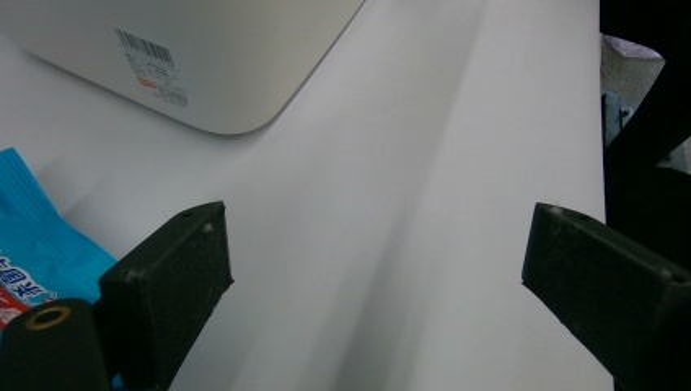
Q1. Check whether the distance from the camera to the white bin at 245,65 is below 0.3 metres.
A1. Yes.

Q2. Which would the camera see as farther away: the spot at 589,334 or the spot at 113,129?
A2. spot at 113,129

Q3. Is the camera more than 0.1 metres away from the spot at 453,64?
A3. Yes.

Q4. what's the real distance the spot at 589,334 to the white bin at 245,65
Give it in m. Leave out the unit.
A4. 0.141

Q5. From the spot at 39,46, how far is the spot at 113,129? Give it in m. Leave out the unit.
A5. 0.051

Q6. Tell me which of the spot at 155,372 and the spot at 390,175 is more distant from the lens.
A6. spot at 390,175

